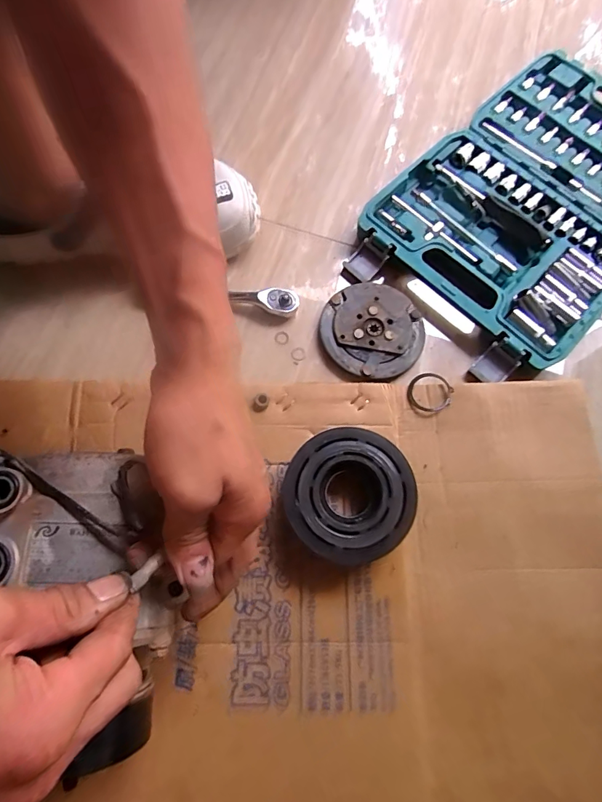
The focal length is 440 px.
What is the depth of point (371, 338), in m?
0.43
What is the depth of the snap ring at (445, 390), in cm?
40.7
